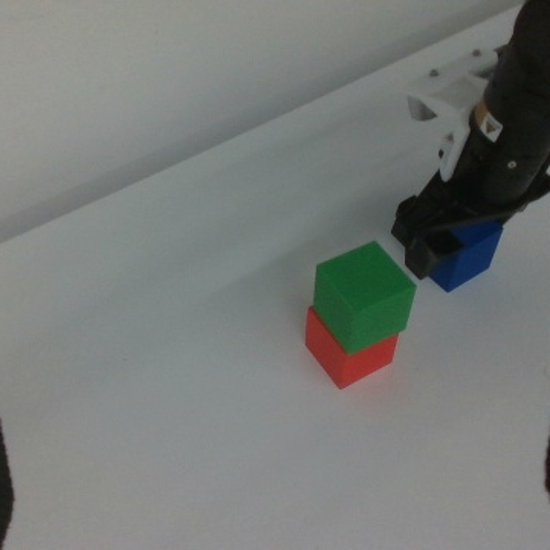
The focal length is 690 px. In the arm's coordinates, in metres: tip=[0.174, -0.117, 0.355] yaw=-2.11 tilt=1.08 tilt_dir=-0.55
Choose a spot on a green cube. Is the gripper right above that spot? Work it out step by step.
Green cube: at (364, 287)
Going straight down, the gripper lands: below the image
Error right in the image ≈ 0.073 m
Error up in the image ≈ 0.234 m
Image right, in the arm's axes = (cos(yaw), sin(yaw)) = (cos(-2.11), sin(-2.11)) = (-0.513, -0.858)
Image up, in the arm's axes = (-sin(yaw), cos(yaw)) = (0.858, -0.513)
Move = error right · image right + error up · image up = 0.073 · (-0.513, -0.858) + 0.234 · (0.858, -0.513) = (0.163, -0.183) m
Goal = tip + move = (0.174, -0.117) + (0.163, -0.183) = (0.337, -0.300) m
Distance to move = √(0.163² + (-0.183)²) = 0.245 m
Lined up (within 0.02 m)? 0.245 ≥ 0.02, so no
